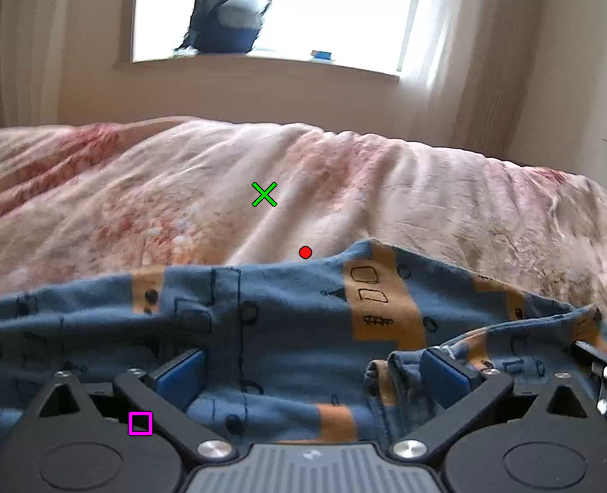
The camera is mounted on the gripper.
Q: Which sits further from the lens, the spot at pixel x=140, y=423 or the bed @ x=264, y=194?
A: The bed @ x=264, y=194.
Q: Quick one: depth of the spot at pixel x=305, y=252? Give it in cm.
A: 20.7 centimetres.
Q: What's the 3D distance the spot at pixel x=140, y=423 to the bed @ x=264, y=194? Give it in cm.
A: 19.7 centimetres.
